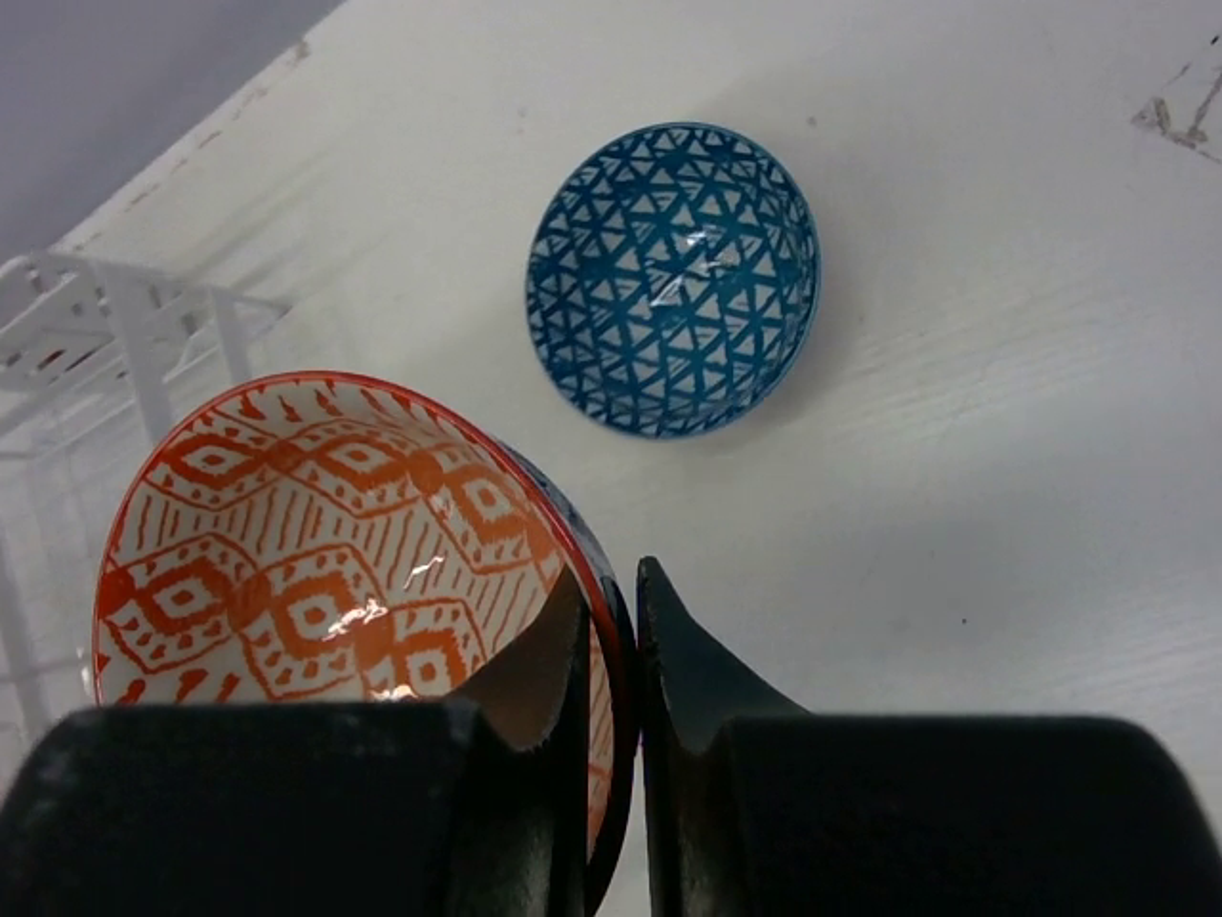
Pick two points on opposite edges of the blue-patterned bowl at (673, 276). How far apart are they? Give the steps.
Physical span ≈ 11.5 cm
Opposite edges: (674, 125), (674, 436)
Span in the image = 436 − 125 = 311 px
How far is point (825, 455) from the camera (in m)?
0.314
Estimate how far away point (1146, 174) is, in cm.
26.6
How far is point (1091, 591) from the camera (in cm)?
27.6
